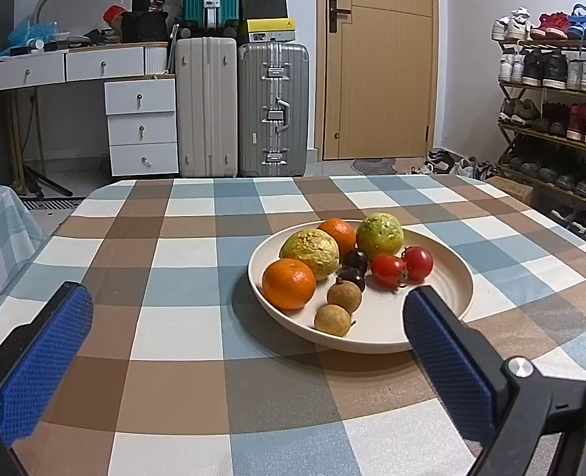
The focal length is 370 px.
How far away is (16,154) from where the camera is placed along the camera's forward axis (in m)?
1.63

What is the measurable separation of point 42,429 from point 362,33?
2567 mm

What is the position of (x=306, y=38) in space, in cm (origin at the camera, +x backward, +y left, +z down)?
(-211.0, -11.3, -123.8)

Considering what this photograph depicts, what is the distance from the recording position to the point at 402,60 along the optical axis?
234.5 centimetres

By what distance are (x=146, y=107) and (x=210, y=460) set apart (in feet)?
5.65

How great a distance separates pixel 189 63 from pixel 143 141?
1.449ft

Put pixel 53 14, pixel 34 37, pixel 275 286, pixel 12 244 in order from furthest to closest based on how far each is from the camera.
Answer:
pixel 53 14 > pixel 34 37 > pixel 12 244 > pixel 275 286

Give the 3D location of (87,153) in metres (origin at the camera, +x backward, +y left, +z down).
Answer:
(-1.993, 1.252, -0.485)

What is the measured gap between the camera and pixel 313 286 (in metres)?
0.29

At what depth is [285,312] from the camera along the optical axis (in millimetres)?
294

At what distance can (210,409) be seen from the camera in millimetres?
208

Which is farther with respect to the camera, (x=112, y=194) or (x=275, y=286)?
(x=112, y=194)

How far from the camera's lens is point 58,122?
1.85m

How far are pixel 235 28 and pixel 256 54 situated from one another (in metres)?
0.20

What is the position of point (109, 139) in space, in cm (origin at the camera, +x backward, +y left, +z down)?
(-161.3, 88.7, -45.9)

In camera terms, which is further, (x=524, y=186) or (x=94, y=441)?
(x=524, y=186)

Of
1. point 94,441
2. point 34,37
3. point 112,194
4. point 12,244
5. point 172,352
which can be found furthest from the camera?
point 34,37

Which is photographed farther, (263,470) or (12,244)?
(12,244)

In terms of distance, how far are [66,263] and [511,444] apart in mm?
391

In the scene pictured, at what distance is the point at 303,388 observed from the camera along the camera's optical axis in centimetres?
23.0

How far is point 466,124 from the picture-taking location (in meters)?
2.34

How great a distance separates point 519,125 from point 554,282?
158.8cm

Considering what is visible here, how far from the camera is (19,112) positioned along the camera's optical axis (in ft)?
5.45
